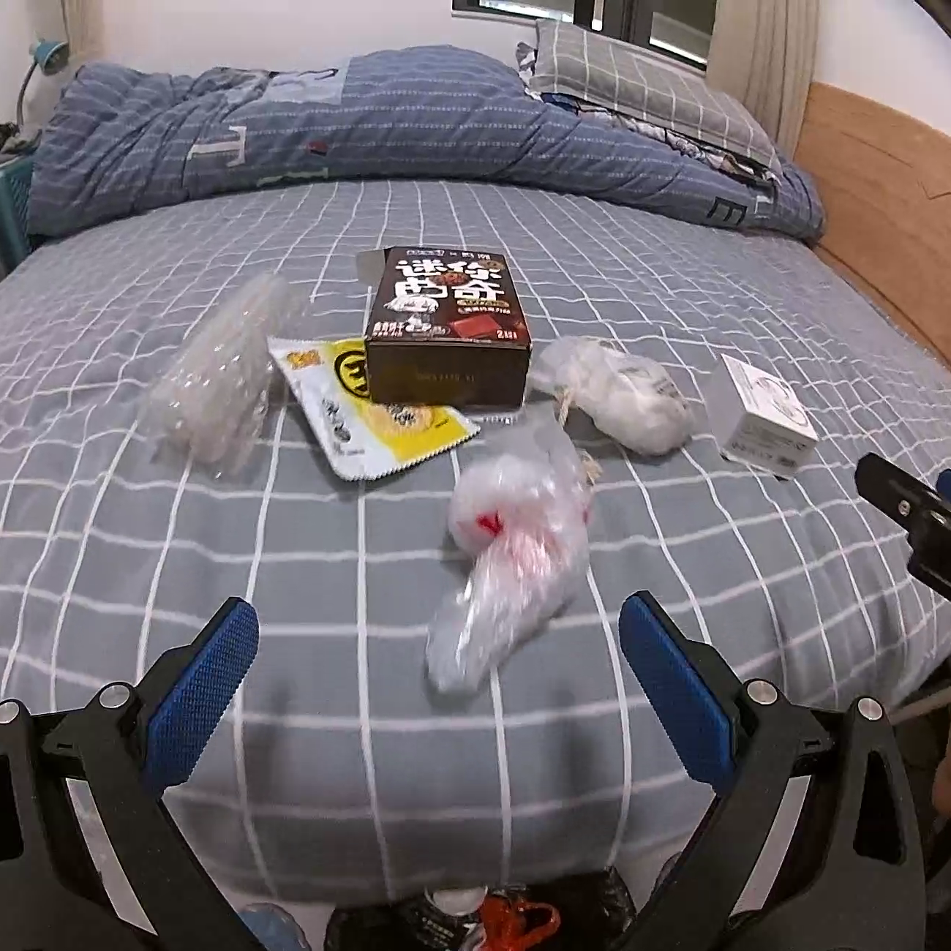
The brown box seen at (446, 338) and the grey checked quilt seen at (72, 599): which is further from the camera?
The brown box is the farther one.
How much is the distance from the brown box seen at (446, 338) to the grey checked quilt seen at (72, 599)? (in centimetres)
About 23 centimetres, straight-line.
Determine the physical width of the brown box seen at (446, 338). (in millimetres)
90 millimetres, roughly.
